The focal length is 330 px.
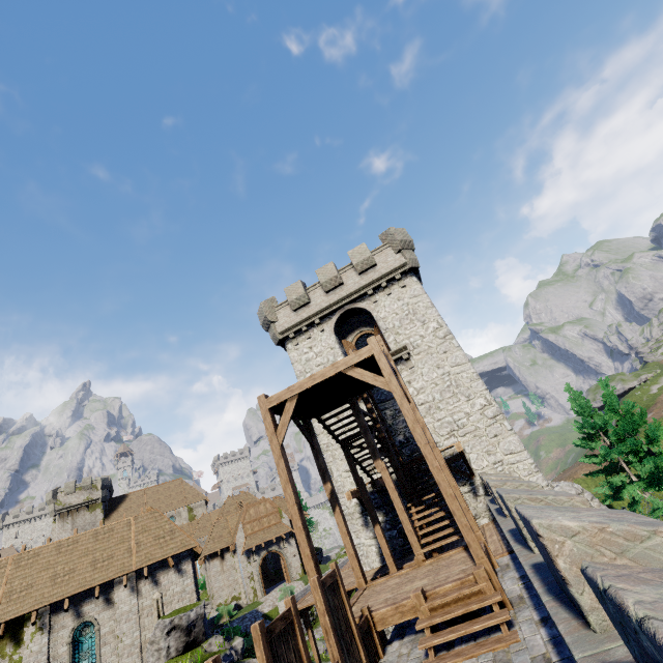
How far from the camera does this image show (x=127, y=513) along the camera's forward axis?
54.5 metres

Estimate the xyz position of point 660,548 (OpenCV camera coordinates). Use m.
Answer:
(3.09, 2.04, 3.11)

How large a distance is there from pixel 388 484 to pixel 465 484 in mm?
7542

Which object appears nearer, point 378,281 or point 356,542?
point 356,542

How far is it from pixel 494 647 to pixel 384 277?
18.1 metres

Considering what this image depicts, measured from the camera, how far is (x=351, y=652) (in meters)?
6.20

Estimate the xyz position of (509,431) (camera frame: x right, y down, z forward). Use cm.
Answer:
(884, 498, 1650)

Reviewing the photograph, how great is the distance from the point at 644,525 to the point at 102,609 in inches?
1002

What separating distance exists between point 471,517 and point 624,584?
9682mm

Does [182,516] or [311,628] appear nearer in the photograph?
[311,628]

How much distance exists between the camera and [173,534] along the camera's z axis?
21422 millimetres

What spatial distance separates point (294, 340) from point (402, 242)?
31.3ft

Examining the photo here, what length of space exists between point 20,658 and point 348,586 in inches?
665

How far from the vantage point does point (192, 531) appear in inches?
2111

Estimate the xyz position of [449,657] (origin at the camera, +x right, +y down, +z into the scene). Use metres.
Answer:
(2.09, 5.78, 5.88)

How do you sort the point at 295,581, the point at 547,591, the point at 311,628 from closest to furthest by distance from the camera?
the point at 547,591 < the point at 311,628 < the point at 295,581

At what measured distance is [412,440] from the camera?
1788cm

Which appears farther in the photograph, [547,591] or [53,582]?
[53,582]

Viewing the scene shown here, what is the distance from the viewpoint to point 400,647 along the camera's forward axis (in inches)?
281

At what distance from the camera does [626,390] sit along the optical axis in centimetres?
6512

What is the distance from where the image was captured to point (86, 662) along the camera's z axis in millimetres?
17141

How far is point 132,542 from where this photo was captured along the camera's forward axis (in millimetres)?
20594

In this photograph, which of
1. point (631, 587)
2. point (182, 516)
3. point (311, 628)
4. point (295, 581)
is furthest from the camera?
point (182, 516)
